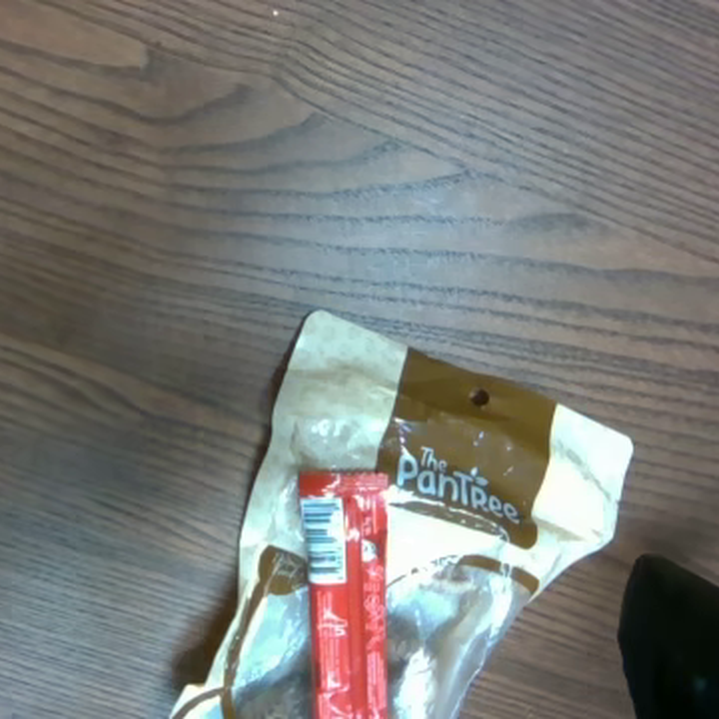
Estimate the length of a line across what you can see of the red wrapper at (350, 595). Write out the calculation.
True size ≈ 2.8 cm
Opposite edges: (310, 595), (384, 595)
Size in the image = 384 - 310 = 74 px
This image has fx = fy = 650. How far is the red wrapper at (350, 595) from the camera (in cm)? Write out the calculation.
Depth = focal length × true size / size in the image = 650 × 2.8 / 74 = 24.6 cm
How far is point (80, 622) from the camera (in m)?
0.280
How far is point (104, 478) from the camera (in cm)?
27.0
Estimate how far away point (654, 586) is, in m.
0.084
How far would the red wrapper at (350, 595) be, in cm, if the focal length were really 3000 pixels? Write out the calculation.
Depth = focal length × true size / size in the image = 3000 × 2.8 / 74 = 113.5 cm
